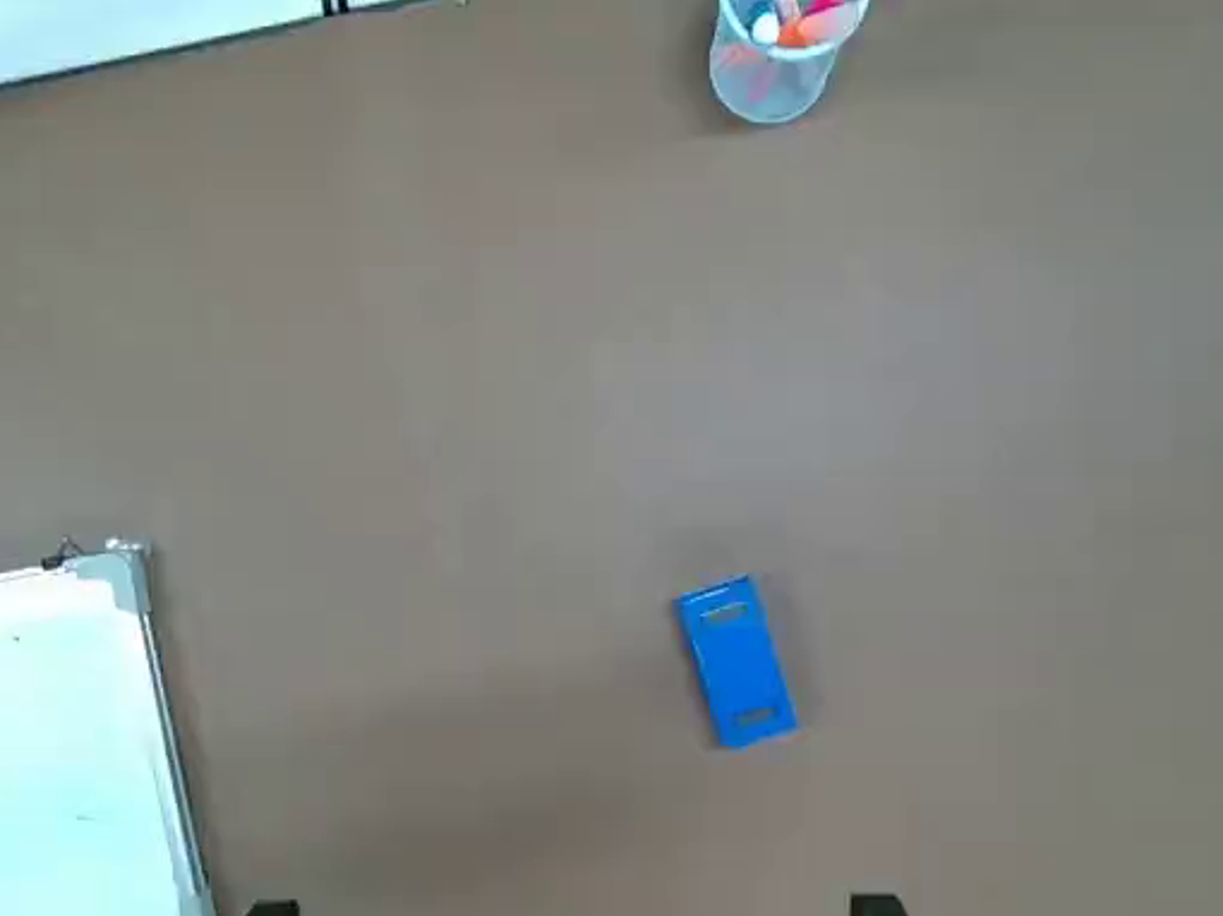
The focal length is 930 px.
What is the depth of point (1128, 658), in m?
0.65
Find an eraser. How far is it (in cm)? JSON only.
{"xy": [734, 663], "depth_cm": 62.2}
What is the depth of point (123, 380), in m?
0.65
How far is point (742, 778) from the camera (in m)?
0.66
